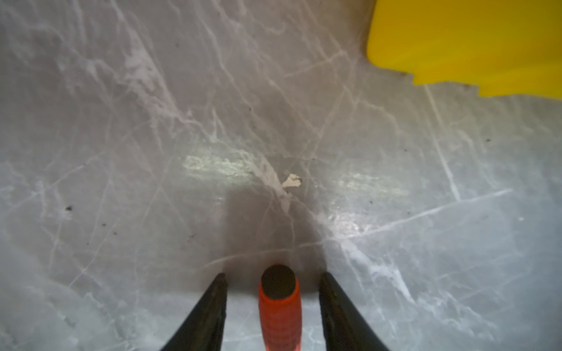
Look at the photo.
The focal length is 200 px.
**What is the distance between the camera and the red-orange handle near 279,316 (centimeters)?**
I'd estimate 8.0 centimeters.

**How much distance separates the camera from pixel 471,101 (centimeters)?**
Around 7.5 centimeters.

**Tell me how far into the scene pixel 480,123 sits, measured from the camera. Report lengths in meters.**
0.077 meters from the camera.

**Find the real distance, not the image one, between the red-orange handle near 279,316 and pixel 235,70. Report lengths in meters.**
~0.092 meters

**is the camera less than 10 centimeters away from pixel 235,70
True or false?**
true

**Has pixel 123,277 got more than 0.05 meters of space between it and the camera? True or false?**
true

